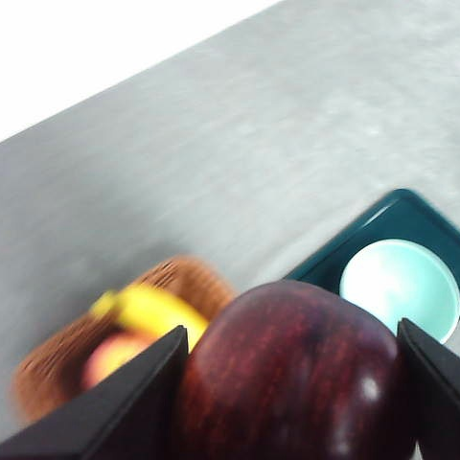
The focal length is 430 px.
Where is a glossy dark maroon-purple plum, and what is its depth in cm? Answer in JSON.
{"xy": [296, 374], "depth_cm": 9.2}
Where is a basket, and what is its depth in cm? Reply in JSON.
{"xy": [47, 378], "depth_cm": 38.3}
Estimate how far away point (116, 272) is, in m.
0.480
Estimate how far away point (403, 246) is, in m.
0.473
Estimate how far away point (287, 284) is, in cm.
11.8
